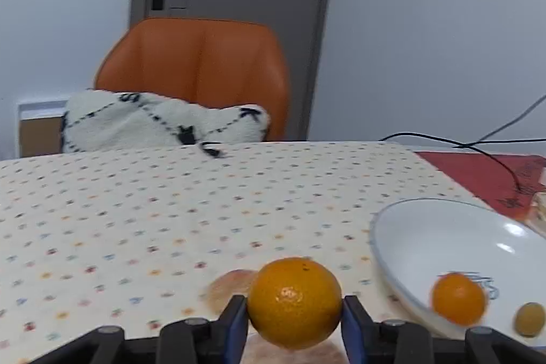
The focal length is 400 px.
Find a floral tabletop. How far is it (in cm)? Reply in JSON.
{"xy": [86, 227], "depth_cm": 32.7}
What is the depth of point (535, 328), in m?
0.259
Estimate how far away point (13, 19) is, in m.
1.165
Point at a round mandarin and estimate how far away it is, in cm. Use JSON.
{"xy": [293, 302], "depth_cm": 13.6}
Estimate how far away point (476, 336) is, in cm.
9.4
